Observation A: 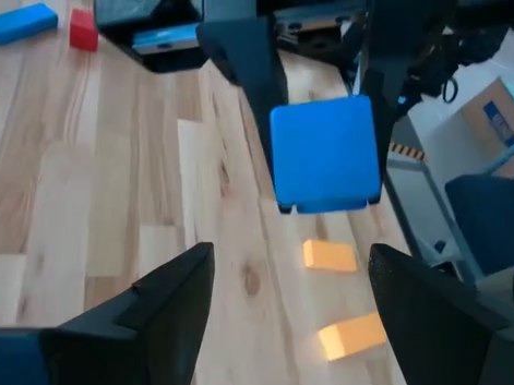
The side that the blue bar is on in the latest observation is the left.
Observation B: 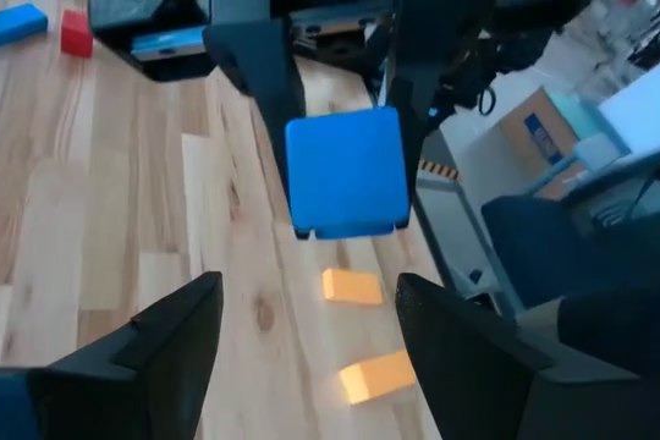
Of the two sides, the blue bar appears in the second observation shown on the left.
